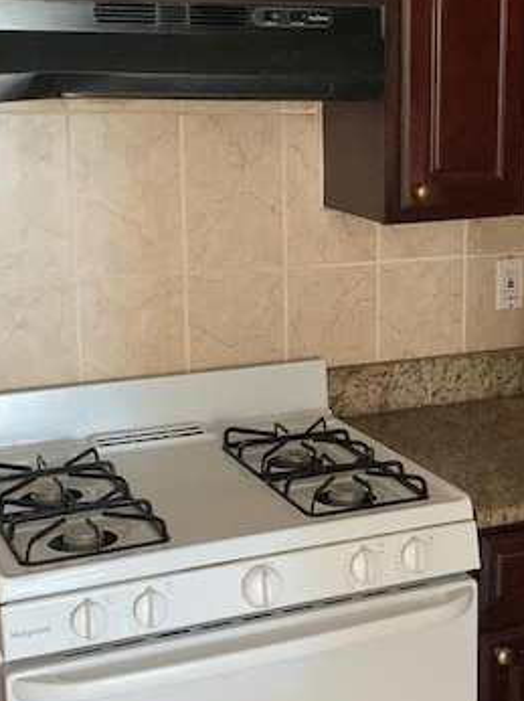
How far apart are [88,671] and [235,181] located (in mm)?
1050

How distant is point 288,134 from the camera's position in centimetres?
260

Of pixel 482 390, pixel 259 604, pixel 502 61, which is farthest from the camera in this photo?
pixel 482 390

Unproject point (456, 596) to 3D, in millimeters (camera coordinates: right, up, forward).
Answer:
(323, -408, 2155)

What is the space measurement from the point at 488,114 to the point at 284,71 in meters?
0.44

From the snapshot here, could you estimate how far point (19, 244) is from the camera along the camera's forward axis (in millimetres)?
2460

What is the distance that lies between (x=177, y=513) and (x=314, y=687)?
1.17 ft

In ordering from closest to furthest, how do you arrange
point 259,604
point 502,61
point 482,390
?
point 259,604 < point 502,61 < point 482,390

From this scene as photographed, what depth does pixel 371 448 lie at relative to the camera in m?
2.44

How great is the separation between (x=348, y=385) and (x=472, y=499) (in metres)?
0.58

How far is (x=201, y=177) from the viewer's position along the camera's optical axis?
2554 millimetres

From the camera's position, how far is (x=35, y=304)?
8.17 ft

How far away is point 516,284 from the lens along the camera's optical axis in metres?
2.84

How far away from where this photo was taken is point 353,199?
2.52m

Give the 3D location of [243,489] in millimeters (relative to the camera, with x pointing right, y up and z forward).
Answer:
(-30, -239, 2270)

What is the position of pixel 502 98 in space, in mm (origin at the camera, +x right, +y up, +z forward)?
(449, 471, 2402)

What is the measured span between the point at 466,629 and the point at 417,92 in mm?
947

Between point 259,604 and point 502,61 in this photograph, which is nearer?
point 259,604

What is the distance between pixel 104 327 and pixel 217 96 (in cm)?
58

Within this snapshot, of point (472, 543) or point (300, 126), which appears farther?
point (300, 126)

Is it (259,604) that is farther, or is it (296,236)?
(296,236)

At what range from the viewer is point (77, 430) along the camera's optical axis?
2522 millimetres

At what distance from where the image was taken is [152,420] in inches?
101
